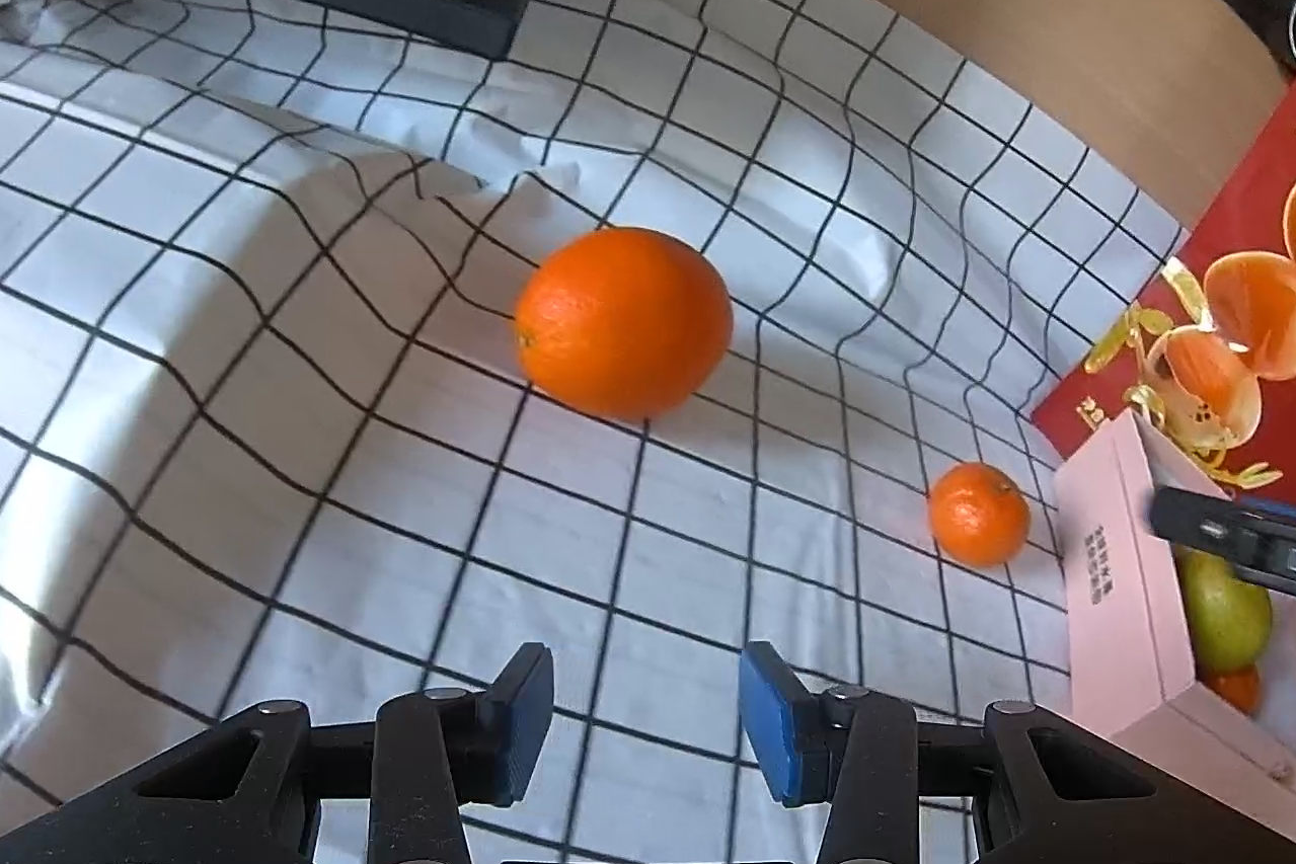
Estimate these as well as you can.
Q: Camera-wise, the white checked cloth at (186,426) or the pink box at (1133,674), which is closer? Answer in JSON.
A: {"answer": "white checked cloth"}
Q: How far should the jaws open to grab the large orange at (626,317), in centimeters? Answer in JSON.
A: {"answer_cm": 7.0}
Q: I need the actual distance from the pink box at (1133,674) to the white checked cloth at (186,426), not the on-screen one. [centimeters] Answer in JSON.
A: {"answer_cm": 35.6}
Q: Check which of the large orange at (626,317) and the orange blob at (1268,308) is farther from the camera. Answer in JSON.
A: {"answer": "orange blob"}
